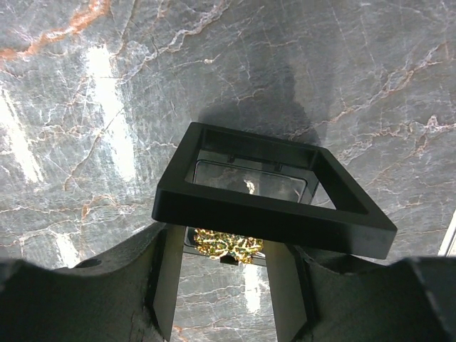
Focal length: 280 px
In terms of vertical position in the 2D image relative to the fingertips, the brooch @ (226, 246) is further down.
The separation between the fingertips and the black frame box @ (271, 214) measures 2.9 inches.
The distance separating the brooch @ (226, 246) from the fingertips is 0.7 inches.
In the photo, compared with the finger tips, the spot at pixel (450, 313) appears lower.
